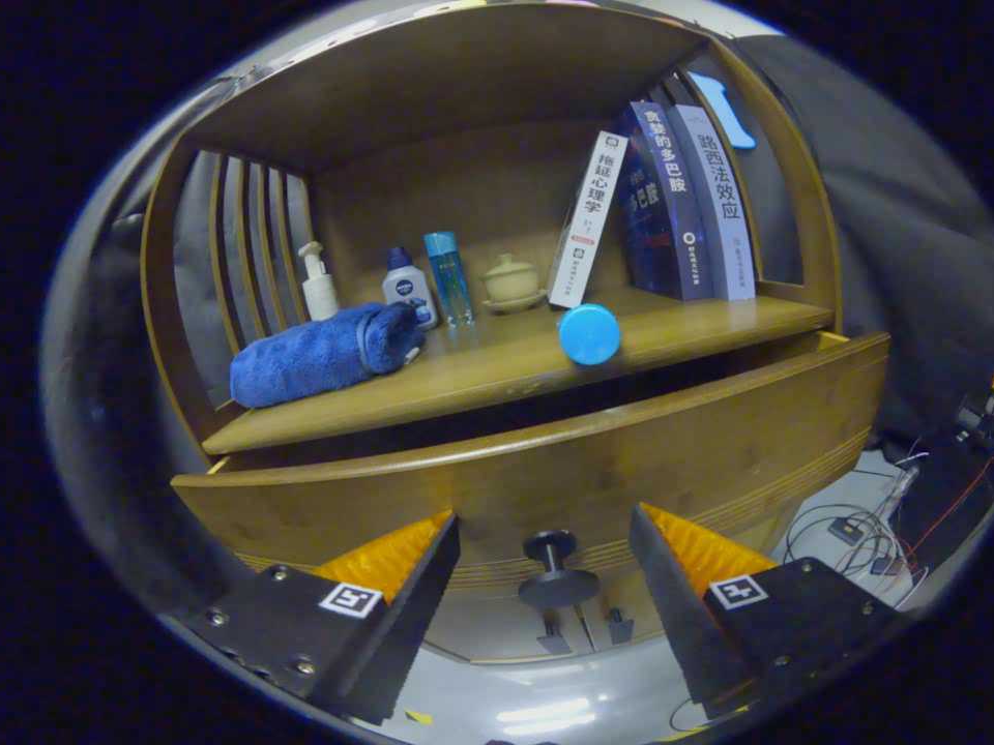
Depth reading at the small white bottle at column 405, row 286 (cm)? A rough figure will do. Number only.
40
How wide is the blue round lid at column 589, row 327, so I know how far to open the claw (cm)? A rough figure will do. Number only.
3
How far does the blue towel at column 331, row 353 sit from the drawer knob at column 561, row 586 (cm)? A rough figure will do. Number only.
23
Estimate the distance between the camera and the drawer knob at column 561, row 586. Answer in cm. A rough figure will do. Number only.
12
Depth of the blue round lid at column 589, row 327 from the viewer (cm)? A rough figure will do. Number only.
17
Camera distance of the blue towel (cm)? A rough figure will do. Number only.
22
